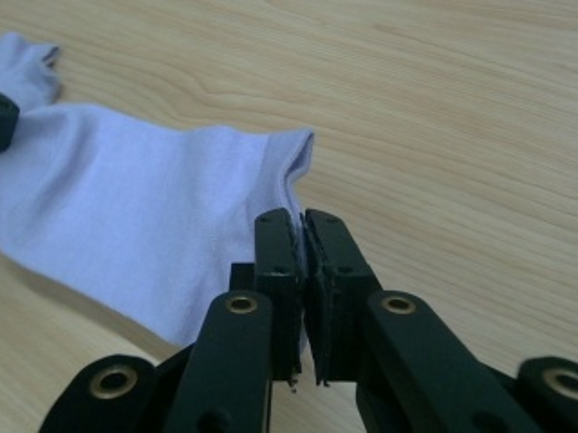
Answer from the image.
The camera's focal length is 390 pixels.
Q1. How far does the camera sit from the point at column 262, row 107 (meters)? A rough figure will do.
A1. 0.24 m

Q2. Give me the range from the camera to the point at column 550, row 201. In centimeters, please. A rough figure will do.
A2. 19 cm

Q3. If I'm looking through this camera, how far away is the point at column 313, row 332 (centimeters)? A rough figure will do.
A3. 9 cm

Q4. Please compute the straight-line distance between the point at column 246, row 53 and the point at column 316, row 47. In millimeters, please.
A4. 48 mm

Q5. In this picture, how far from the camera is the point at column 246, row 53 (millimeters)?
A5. 270 mm

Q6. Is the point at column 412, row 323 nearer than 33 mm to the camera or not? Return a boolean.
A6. False

